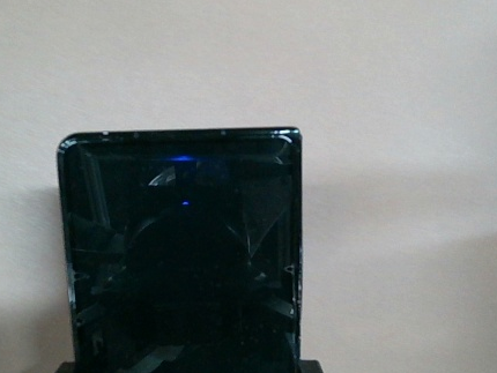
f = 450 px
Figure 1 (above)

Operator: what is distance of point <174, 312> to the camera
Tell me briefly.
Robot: The photo places point <174, 312> at a depth of 134 millimeters.
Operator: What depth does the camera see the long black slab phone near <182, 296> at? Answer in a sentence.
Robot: The long black slab phone near <182, 296> lies at roughly 134 millimeters from the camera.
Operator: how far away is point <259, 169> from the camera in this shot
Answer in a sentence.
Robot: Seen from the camera, point <259, 169> lies at a depth of 131 millimeters.
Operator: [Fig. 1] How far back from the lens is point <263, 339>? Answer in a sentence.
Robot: The distance between the camera and point <263, 339> comes out to 136 millimeters.
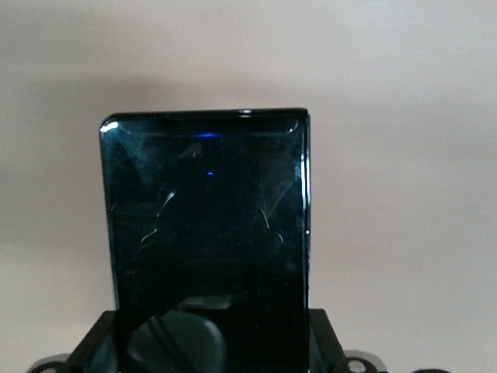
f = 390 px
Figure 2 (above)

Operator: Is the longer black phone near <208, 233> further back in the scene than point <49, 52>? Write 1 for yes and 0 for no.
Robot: 0
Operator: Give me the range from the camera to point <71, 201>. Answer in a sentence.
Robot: As far as I can tell, point <71, 201> is 224 millimeters from the camera.
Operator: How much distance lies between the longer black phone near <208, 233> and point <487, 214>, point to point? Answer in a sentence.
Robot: Taking depth into account, the longer black phone near <208, 233> and point <487, 214> are 247 millimeters apart.
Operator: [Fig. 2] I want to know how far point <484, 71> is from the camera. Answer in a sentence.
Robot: Relative to the camera, point <484, 71> sits at a depth of 243 millimeters.
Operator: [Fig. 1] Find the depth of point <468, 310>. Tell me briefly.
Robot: Point <468, 310> has a depth from the camera of 255 millimeters.
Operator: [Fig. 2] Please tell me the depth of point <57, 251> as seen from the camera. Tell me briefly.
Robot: The depth of point <57, 251> is 235 millimeters.
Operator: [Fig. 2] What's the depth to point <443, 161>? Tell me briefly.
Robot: Measured from the camera, point <443, 161> is 264 millimeters away.
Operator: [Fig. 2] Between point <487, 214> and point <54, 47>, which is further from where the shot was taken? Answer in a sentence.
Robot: Given point <54, 47> and point <487, 214>, the farther one from the lens is point <487, 214>.
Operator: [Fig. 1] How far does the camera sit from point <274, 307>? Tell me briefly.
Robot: The z-distance from the camera to point <274, 307> is 135 millimeters.
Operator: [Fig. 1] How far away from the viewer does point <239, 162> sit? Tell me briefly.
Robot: The photo places point <239, 162> at a depth of 131 millimeters.
